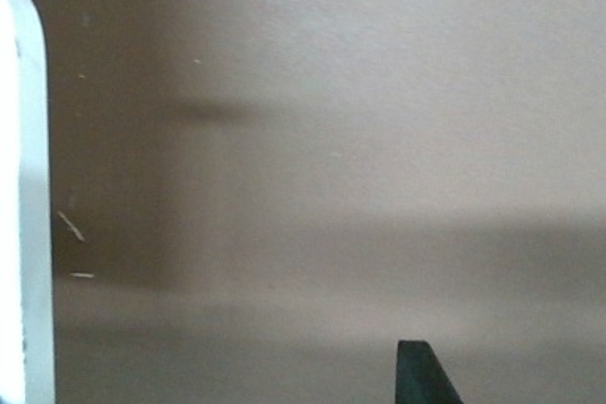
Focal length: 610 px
Q: If I'm the end effector, what's the offset to the white handle from my fingertips? Report lengths in centimeters.
A: left: 3.7, up: 8.1, back: 4.0
